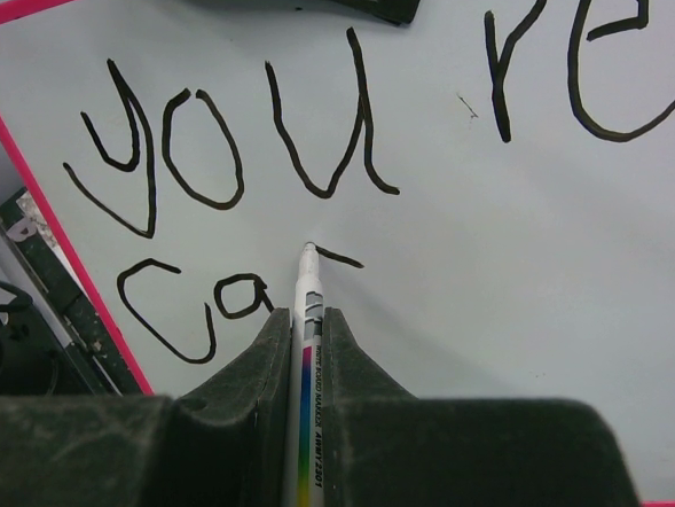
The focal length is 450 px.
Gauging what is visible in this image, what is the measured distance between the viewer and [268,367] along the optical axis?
3.96 inches

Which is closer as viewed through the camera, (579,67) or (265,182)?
(579,67)

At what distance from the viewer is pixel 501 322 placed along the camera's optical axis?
7.72 inches

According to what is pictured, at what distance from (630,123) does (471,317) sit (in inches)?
3.68

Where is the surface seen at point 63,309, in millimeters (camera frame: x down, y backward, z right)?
(57, -449, -279)

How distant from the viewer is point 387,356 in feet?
0.692

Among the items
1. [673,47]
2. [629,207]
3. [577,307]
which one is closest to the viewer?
[673,47]

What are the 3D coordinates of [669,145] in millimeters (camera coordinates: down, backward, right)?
(-37, -156, 114)

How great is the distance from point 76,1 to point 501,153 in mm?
157

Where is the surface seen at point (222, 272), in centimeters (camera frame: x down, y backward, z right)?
(0.8, -19.8, -5.1)

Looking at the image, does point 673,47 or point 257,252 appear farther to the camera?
point 257,252

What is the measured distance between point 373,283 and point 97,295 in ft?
0.428

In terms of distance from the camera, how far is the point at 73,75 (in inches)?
6.44

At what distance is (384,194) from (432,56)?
0.166 feet

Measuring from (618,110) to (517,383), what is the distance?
0.408ft

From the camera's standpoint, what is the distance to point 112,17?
0.154 m

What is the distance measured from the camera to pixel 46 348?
1.338ft

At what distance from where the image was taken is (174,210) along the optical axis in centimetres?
18.6

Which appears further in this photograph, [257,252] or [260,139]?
[257,252]

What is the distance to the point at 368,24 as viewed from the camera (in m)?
0.148

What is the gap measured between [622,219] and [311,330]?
4.95 inches

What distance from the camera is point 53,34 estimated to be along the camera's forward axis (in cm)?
15.8

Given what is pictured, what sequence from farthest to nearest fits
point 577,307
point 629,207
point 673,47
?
point 577,307, point 629,207, point 673,47
